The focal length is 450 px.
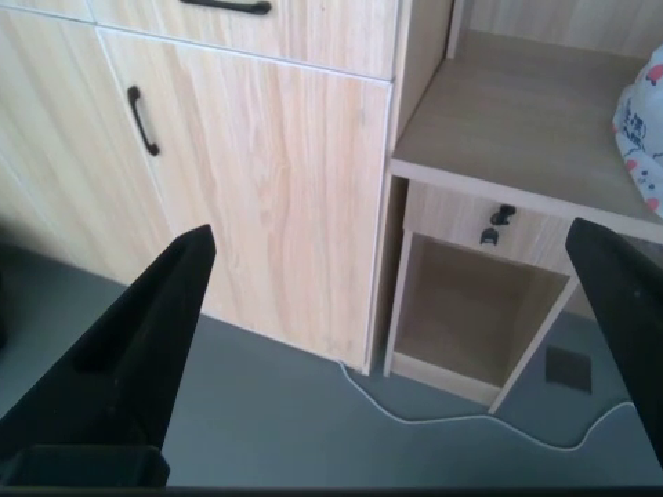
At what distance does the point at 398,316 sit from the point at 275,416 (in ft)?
1.22

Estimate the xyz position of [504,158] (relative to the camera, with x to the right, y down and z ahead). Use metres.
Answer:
(0.233, -0.121, 0.604)

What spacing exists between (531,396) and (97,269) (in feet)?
3.56

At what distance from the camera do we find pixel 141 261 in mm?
1031

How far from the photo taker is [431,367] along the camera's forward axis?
38.69 inches

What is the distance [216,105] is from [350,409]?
702 millimetres

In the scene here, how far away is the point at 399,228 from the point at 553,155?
0.884ft

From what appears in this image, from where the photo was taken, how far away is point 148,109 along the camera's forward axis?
694mm

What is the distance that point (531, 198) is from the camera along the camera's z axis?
22.18 inches

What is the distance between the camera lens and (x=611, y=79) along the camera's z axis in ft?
2.39

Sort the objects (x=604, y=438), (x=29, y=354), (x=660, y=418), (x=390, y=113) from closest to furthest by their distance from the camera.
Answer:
(x=660, y=418), (x=390, y=113), (x=604, y=438), (x=29, y=354)

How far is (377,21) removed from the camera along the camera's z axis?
0.49 meters

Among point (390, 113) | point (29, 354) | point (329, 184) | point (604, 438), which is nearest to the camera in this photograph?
point (390, 113)

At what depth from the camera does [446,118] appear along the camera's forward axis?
660 millimetres

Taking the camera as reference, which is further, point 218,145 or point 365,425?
point 365,425

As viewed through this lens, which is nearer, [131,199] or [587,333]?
[131,199]

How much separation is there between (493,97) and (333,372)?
2.249 ft

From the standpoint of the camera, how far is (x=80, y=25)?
0.63 meters

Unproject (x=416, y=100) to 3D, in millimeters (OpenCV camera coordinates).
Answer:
(123, -214, 658)

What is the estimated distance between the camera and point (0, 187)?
3.375ft

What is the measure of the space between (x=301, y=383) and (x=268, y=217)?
46.4 cm

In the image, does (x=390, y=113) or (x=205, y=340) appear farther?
(x=205, y=340)

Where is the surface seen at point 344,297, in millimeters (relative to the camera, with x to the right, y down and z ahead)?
(24, 93, 846)
